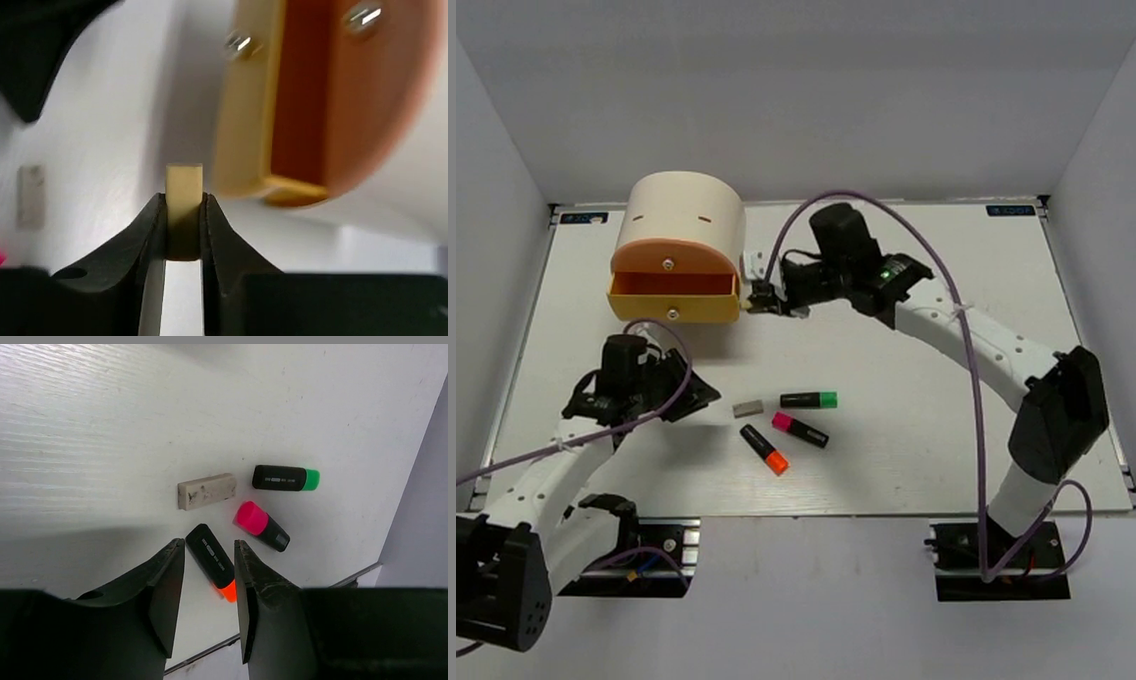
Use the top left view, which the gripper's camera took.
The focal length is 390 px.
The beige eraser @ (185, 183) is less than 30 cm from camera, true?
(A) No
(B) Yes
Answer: (B) Yes
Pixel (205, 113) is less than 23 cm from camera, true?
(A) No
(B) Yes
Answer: (A) No
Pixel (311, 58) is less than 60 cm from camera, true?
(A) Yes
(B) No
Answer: (A) Yes
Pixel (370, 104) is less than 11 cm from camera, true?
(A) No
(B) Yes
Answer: (A) No
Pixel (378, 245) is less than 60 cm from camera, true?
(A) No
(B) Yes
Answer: (B) Yes
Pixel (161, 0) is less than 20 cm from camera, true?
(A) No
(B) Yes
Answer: (A) No
